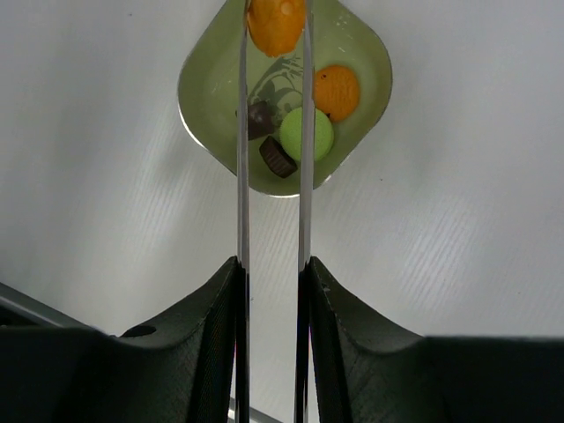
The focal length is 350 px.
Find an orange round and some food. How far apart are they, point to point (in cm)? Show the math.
Orange round: at (337, 88), depth ≈ 26.5 cm
Food: at (278, 162), depth ≈ 27.0 cm
Offset in the image plane ≈ 7.3 cm
Depth offset = 27.0 - 26.5 = 0.5 cm
Straight-line distance = √(offset in the image plane² + depth offset²) = √(7.3² + 0.5²) = 7.3 cm
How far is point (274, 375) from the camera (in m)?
0.325
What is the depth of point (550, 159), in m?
0.261
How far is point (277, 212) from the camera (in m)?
0.300
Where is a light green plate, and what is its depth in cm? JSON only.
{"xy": [344, 40], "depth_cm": 25.7}
